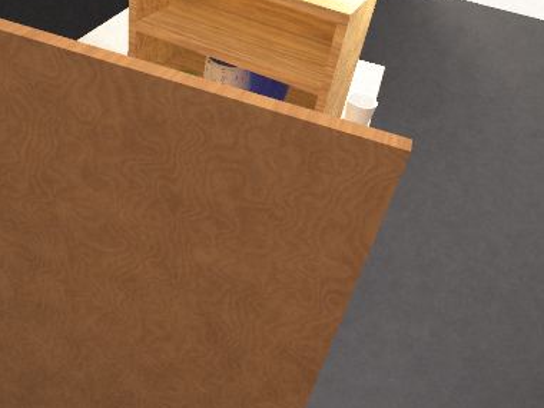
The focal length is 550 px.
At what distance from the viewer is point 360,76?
1648mm

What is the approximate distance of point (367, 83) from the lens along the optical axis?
1.62 m

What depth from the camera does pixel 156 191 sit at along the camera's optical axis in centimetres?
54.6

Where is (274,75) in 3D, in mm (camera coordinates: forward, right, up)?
(952, 4, 227)

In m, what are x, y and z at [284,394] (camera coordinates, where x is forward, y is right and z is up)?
(0.690, 0.015, -0.237)

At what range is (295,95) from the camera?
3.839ft

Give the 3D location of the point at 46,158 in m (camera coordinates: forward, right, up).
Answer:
(0.561, -0.236, 0.048)

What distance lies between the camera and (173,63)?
118.3 cm

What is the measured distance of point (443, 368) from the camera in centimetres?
179.7

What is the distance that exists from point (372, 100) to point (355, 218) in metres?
0.88

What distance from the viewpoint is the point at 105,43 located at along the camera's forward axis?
152.2 centimetres

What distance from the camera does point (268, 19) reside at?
3.646 feet

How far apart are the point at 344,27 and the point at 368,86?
77.0 centimetres

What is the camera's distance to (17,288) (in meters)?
0.72
